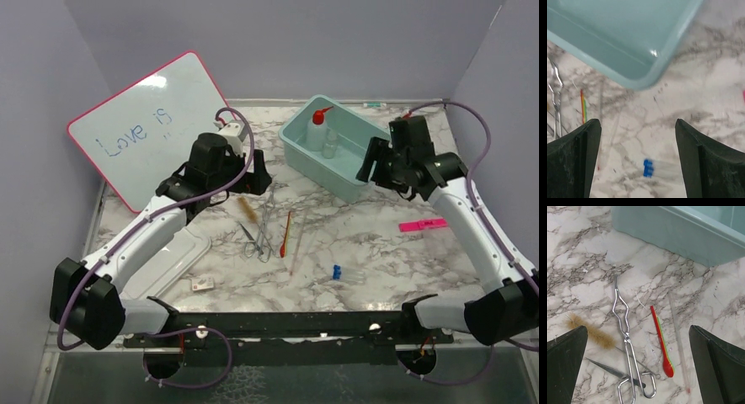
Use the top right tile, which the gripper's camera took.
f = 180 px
Distance from the fingertips to the blue-capped tube at x=647, y=168: 26.0 centimeters.
